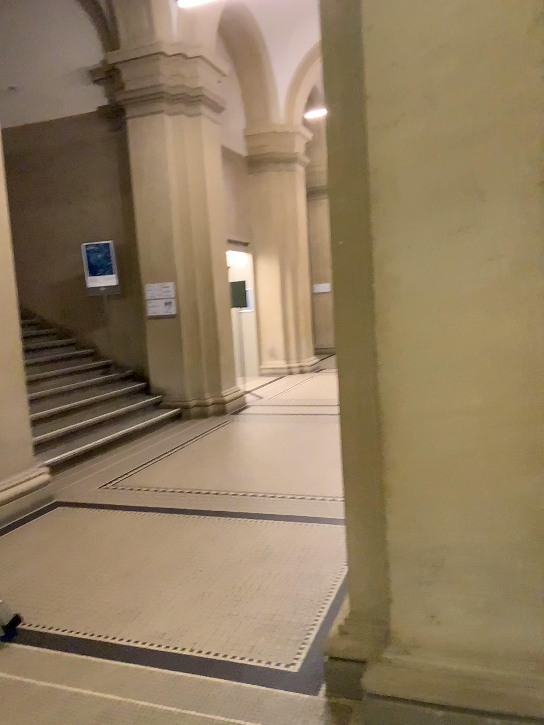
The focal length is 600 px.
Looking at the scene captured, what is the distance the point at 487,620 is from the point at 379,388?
84 centimetres

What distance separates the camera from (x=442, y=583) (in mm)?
2020

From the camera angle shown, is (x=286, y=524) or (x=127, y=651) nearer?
(x=127, y=651)

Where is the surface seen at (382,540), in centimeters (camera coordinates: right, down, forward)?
(41, 68, 225)

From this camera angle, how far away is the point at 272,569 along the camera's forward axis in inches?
132

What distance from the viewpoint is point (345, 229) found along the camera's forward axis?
2.19m

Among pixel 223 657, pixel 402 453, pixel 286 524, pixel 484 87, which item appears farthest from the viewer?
pixel 286 524

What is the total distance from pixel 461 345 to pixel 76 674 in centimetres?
205

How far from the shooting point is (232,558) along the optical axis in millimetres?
3547

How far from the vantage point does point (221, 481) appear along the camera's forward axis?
4953 millimetres

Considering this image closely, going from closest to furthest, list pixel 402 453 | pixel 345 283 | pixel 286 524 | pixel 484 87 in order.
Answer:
pixel 484 87 < pixel 402 453 < pixel 345 283 < pixel 286 524

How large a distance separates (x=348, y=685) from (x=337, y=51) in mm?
2310

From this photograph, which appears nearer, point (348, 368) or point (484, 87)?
point (484, 87)

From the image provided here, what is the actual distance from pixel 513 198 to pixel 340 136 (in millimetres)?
688

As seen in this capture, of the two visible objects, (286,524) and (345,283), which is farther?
(286,524)

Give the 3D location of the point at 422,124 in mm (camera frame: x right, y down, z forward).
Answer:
(461, -730, 1865)

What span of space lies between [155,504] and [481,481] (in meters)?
3.11

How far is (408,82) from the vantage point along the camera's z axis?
1.86 meters

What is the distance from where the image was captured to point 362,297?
7.09ft

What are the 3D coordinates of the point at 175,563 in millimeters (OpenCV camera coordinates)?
(-568, 1185, 3512)

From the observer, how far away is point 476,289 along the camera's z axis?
1.87 meters

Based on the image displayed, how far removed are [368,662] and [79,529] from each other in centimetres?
255

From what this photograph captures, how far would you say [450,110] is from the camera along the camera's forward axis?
1832 millimetres
